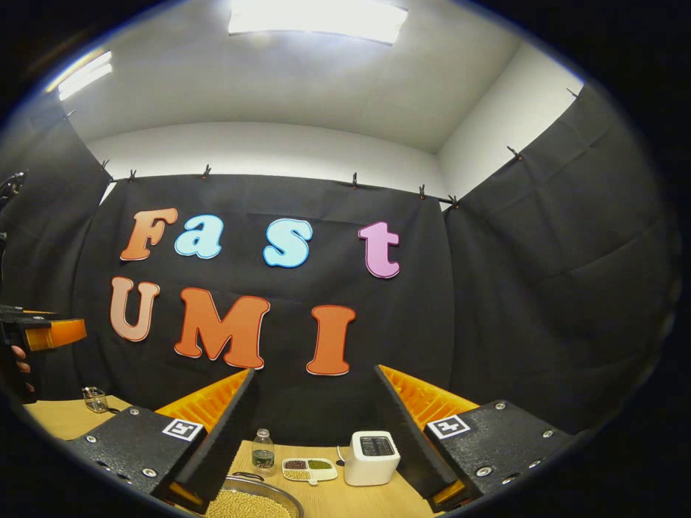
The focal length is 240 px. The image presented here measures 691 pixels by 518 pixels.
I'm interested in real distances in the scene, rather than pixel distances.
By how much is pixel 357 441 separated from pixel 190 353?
558mm

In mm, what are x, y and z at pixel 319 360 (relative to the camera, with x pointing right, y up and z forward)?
(-68, -326, 609)

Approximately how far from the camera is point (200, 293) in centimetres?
59.7

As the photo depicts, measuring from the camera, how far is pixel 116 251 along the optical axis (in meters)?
0.57

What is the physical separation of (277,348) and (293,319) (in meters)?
0.11

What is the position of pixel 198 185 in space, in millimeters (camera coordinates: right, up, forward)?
(-538, 323, 713)

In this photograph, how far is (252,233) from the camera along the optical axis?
0.69 m

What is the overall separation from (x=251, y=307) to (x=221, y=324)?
11.0 centimetres

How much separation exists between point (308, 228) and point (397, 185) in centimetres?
144.9

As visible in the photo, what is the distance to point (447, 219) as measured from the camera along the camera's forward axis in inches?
34.16

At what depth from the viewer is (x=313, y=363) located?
60.3 centimetres

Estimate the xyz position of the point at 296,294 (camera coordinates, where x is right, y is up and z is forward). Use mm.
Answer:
(-137, -115, 648)

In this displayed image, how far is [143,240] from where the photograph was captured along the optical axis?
1.974 ft

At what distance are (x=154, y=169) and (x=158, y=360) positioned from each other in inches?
70.57

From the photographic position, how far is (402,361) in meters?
0.65

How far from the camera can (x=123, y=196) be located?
607mm

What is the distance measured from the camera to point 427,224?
82.2 cm

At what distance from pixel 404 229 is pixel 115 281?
3.510ft
